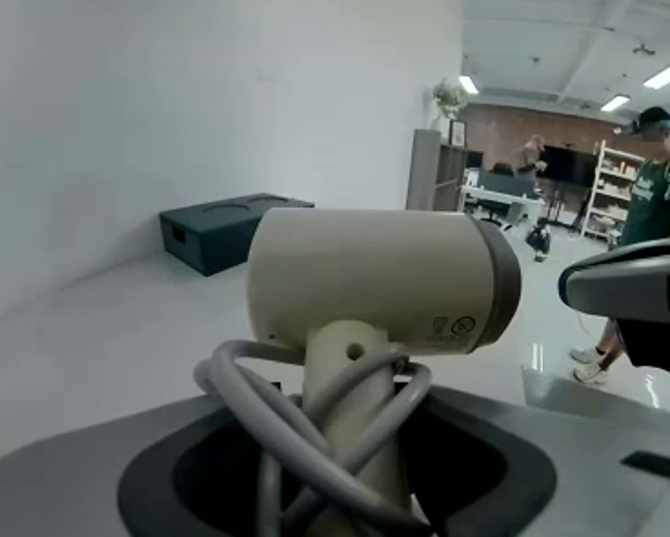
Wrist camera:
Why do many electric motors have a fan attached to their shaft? The fan blows air over the motor to keep it from overheating.
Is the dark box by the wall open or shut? Shut.
Depth estimate for the point at <477, 324>, please. 4.5 inches.
Check whether the distance from the camera to the barrel at <383, 281> is below 7 inches. Yes.
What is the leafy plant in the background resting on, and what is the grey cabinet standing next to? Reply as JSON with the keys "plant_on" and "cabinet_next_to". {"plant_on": "cabinet", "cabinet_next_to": "white wall"}
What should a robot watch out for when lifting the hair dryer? Don't snag its wrapped cord.
Distance from the barrel at <383, 281> to the point at <439, 22>? 71.3 inches.
